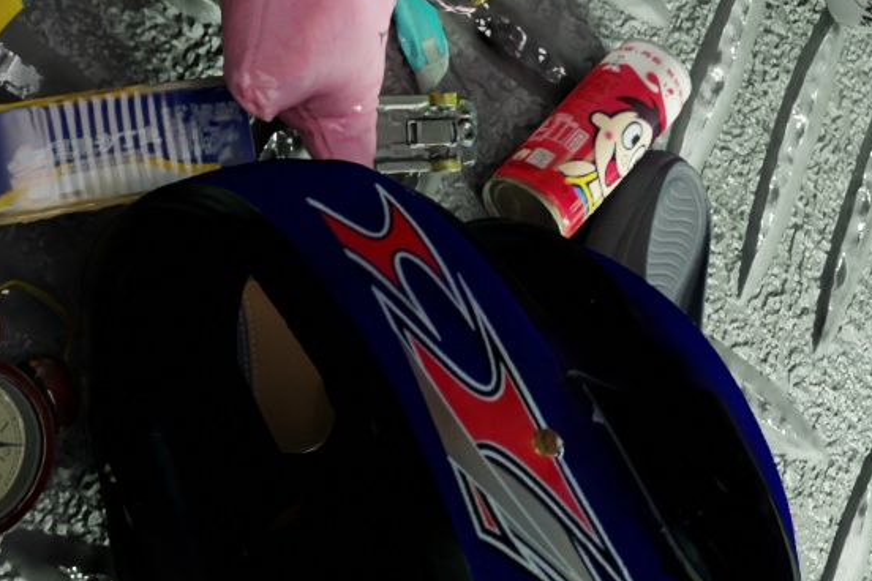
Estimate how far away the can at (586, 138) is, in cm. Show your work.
Edges: (674, 55), (516, 220)
Physical size ~ 12.6 cm
Size in pixels = sqrt((674 - 516)**2 + (220 - 55)**2) = 228 px
Focal length ~ 1450 px
Distance from the camera = focal length * physical size / size in pixels = 1450 * 12.6 / 228 = 80.1 cm
